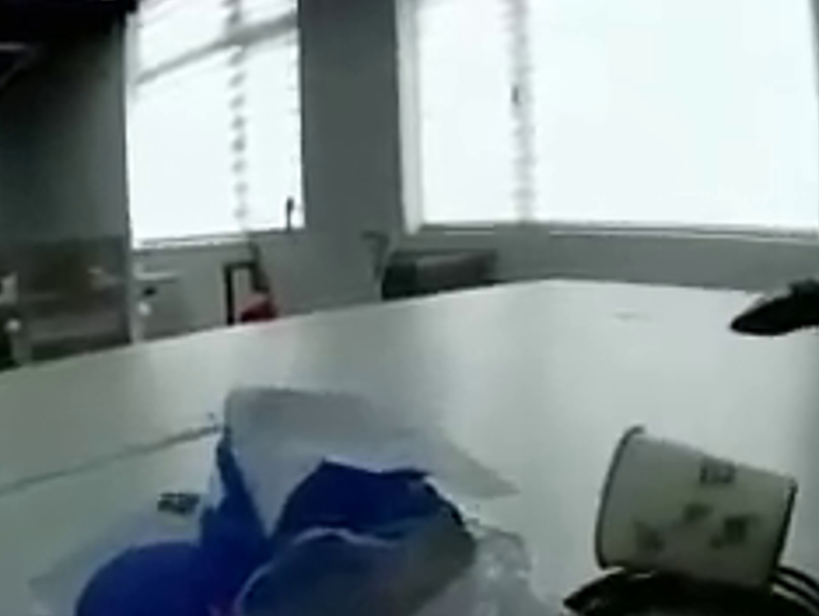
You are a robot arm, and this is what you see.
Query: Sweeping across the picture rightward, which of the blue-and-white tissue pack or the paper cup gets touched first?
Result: The blue-and-white tissue pack
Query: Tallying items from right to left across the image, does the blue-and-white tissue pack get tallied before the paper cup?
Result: No
